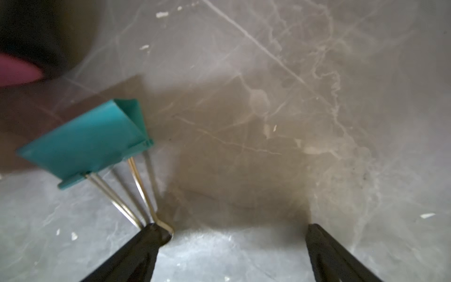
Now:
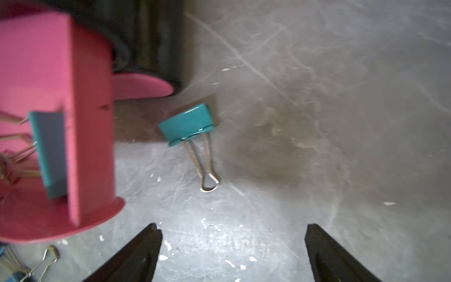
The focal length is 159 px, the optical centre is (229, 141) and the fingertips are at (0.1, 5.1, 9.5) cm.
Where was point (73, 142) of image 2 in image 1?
out of view
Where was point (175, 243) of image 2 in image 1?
out of view
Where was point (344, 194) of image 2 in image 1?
[371, 213]
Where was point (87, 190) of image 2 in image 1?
out of view
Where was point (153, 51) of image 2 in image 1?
out of view
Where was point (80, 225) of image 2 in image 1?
out of view
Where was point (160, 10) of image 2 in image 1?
out of view
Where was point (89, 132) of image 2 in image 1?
out of view
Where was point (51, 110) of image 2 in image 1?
out of view
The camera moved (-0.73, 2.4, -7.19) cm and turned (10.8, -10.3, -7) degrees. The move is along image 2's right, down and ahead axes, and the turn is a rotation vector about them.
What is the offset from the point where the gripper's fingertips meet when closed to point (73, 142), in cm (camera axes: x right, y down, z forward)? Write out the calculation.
In image 1: out of view, so can't triangulate
Depth by eye ≈ 7.7 cm
Right of the camera = (x - centre x) × depth / focal length = (73 - 229) × 7.7 / 159 = -7.6 cm
Down from the camera = (y - centre y) × depth / focal length = (142 - 141) × 7.7 / 159 = 0.0 cm
From the fingertips = (right, down, depth) - fingertips = (-7.6, 0.0, 7.7) - (0.1, 5.1, 9.5) = (-7.7, -5.1, -1.8) cm
Between the fingers? no
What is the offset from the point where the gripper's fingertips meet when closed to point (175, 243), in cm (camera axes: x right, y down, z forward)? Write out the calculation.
In image 1: out of view, so can't triangulate
Depth by eye ≈ 17.0 cm
Right of the camera ≈ -5.9 cm
Down from the camera ≈ 10.2 cm
From the fingertips = (right, down, depth) - fingertips = (-5.9, 10.2, 17.0) - (0.1, 5.1, 9.5) = (-6.0, 5.1, 7.5) cm
Between the fingers? no
